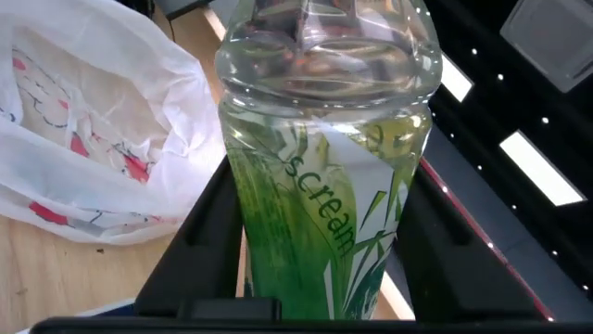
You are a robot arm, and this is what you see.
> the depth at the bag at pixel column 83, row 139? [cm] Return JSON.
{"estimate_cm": 29.5}
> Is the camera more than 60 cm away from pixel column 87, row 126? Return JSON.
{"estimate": false}
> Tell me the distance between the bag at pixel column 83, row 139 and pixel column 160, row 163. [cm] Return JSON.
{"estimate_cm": 9.2}
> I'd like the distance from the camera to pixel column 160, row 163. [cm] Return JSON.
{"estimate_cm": 37.4}
